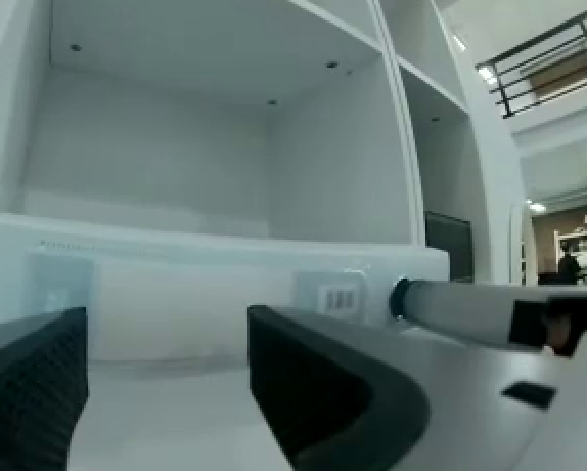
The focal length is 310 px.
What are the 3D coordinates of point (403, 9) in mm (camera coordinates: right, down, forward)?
(294, -485, 625)

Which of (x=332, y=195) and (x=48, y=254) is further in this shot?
(x=332, y=195)

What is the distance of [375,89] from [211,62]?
21.1cm

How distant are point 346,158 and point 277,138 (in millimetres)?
155

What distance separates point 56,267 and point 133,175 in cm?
32.7

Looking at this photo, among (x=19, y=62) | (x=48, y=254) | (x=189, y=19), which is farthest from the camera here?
(x=189, y=19)

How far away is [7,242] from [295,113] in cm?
47.0

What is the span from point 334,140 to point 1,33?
0.400 metres

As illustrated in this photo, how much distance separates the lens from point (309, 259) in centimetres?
14.1

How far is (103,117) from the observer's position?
336 millimetres

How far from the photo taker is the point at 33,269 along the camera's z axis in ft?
0.262

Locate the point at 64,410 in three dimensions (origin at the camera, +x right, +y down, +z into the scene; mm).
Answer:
(-62, 58, 74)

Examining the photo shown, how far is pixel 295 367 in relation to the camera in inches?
3.43

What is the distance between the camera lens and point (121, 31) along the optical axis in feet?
0.841

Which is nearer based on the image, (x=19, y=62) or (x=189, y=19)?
(x=19, y=62)

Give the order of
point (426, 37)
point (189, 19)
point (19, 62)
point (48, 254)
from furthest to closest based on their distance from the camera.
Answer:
point (426, 37), point (189, 19), point (19, 62), point (48, 254)

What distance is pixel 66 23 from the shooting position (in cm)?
21.9

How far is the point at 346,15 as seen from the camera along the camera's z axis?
15.70 inches

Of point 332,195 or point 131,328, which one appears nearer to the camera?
point 131,328

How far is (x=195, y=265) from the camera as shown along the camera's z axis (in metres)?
0.112

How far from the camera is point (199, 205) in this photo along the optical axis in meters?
0.436

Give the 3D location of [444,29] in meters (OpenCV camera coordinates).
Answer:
(0.351, -0.395, 0.583)

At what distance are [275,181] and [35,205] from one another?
36.7 cm
